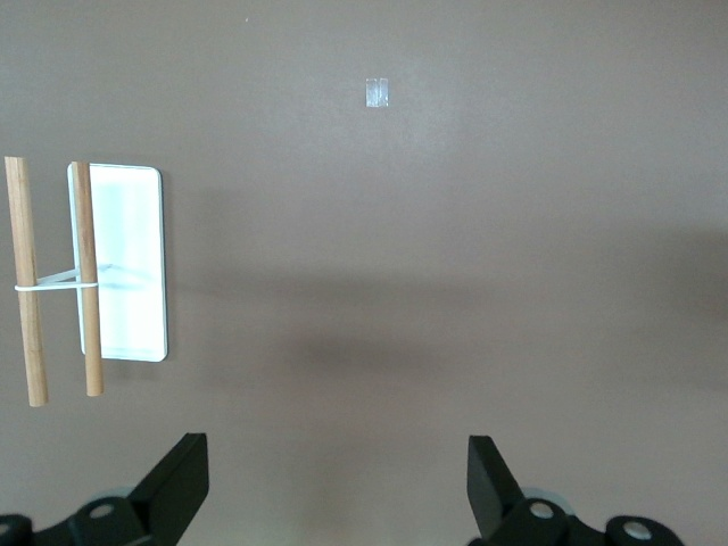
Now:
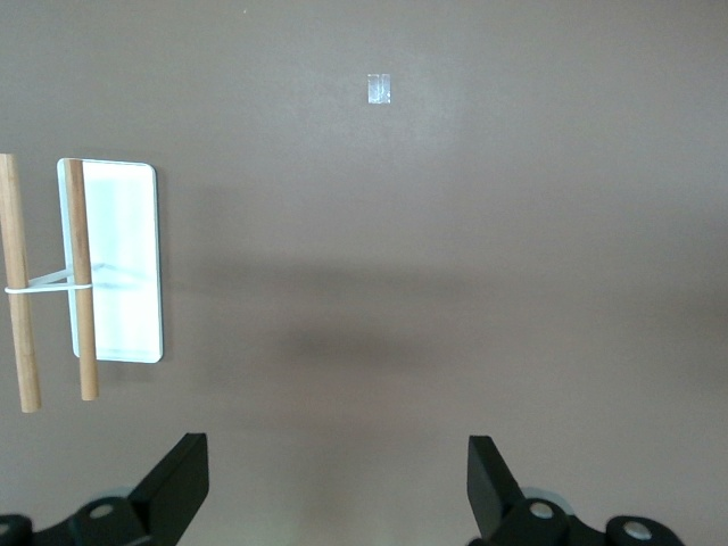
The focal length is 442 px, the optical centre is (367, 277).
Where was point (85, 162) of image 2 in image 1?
[93, 165]
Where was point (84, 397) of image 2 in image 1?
[89, 393]
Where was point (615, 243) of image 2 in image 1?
[614, 244]
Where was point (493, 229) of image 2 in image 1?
[490, 230]
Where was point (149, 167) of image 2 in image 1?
[155, 171]
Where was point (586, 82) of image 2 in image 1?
[582, 84]
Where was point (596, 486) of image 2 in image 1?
[597, 488]
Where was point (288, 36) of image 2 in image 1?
[288, 43]
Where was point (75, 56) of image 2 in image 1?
[85, 64]
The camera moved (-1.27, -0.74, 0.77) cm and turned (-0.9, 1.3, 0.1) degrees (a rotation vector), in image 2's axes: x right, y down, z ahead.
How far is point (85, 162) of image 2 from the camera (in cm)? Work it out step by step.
Same point in image 1: (93, 165)
Lens distortion: small
Without the rotation = (93, 165) rotated by (0.9, -1.3, -0.1) degrees = (78, 156)
Disparity in x = 78 − 85 = -7 px, too small to triangulate
Estimated depth ≈ 49.4 cm
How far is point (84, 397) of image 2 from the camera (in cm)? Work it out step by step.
Same point in image 1: (89, 393)
Lens distortion: small
Without the rotation = (89, 393) rotated by (0.9, -1.3, -0.1) degrees = (76, 388)
Disparity in y = 388 − 397 = -9 px, too small to triangulate
Estimated depth ≈ 44.3 cm
